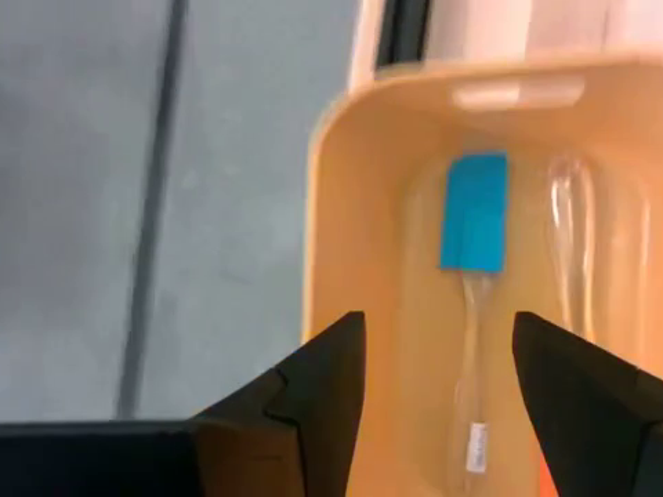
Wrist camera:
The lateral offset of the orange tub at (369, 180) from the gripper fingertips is one inch left.
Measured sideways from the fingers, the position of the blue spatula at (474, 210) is one inch right.
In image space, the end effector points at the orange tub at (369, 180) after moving up.
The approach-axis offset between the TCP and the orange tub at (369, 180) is four inches.
